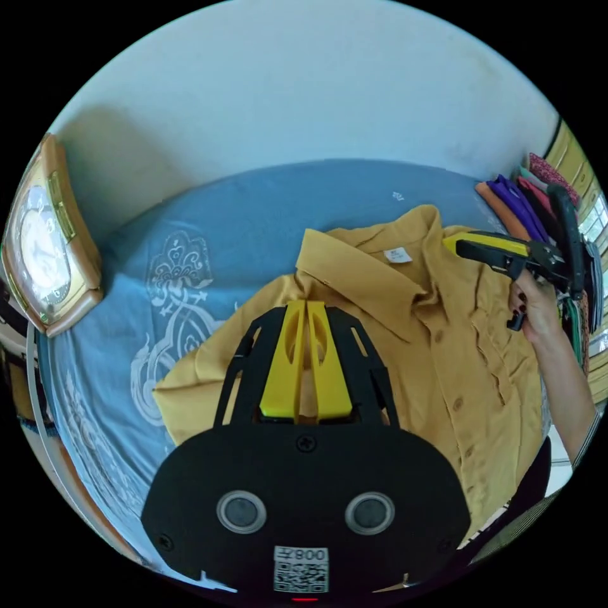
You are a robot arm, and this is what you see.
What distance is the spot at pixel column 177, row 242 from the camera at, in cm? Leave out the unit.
26.4
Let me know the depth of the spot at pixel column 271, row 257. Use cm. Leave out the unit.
26.0
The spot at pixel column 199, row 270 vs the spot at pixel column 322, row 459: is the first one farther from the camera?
yes
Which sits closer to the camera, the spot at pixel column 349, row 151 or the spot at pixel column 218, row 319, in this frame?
spot at pixel column 218, row 319
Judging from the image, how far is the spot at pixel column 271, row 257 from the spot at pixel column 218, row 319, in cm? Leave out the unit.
11.9
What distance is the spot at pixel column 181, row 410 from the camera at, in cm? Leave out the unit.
17.6
